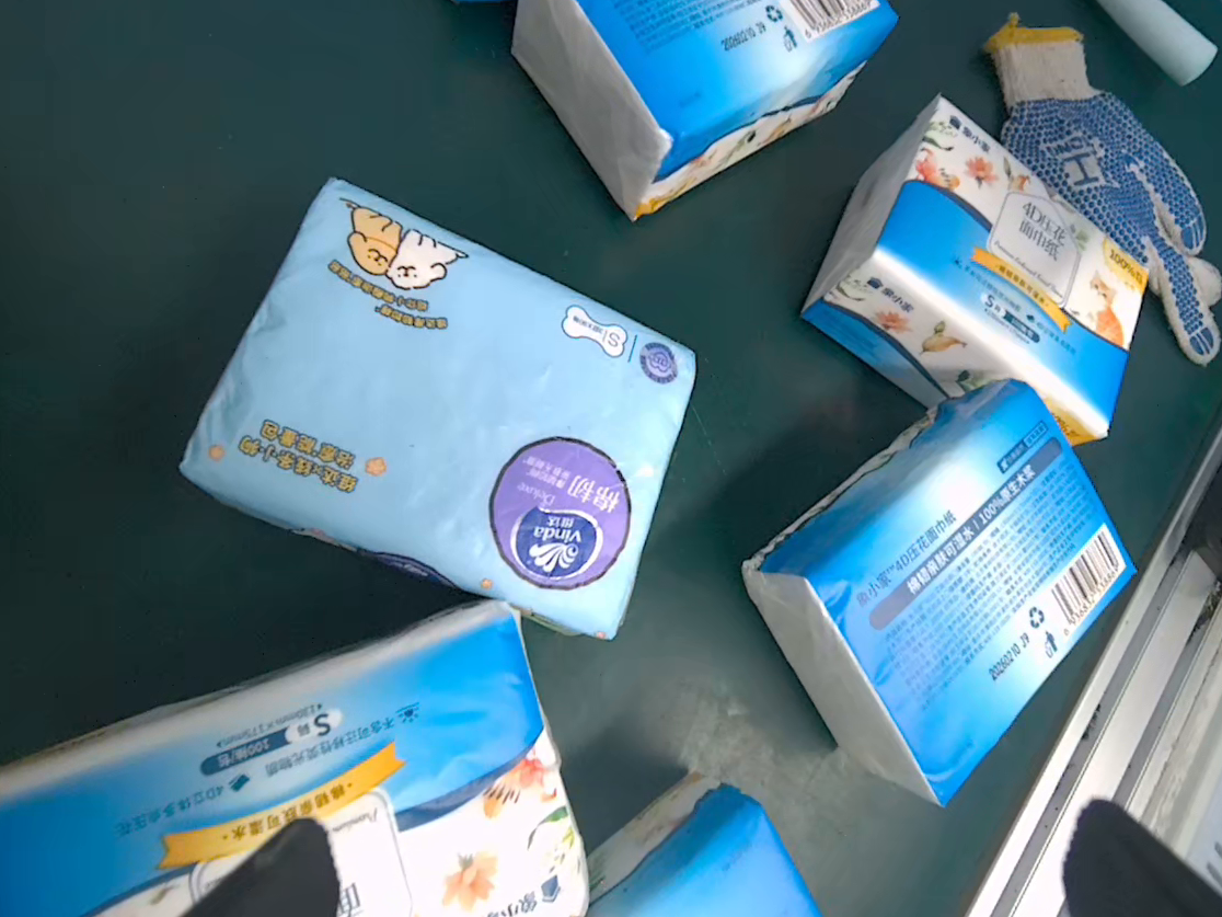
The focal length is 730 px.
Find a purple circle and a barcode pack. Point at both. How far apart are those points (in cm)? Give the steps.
Purple circle: pixel (561, 495), depth ≈ 23.2 cm
Barcode pack: pixel (947, 573), depth ≈ 26.4 cm
Difference across the image ≈ 13.6 cm
Depth difference = 26.4 - 23.2 = 3.2 cm
Straight-line distance = √(difference across the image² + depth difference²) = √(13.6² + 3.2²) = 14.0 cm
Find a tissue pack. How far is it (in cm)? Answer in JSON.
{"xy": [706, 15], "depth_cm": 28.3}
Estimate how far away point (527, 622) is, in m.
0.274
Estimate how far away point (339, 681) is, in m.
0.193
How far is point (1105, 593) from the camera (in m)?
0.291
